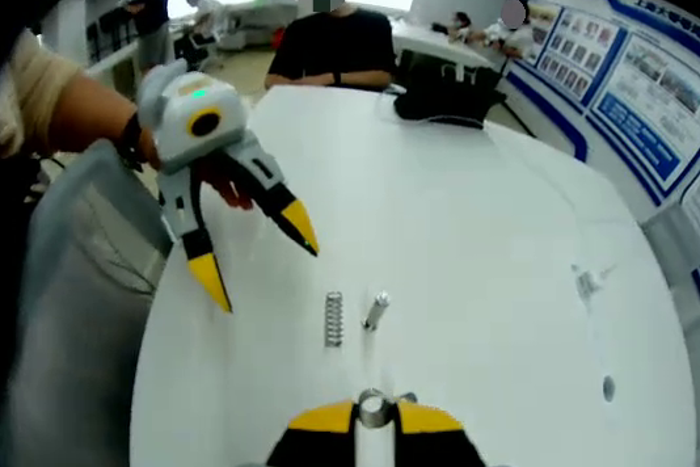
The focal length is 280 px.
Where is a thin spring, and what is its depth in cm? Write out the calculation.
Location: (336, 297)
Endpoints: (334, 291), (334, 346)
Span in the image = 346 − 291 = 55 px
Actual span ≈ 5.3 cm
Depth = focal length × actual span / span in the image = 280 × 5.3 / 55 = 27.0 cm
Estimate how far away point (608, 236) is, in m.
0.485
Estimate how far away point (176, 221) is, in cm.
16.7
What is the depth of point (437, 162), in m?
0.445
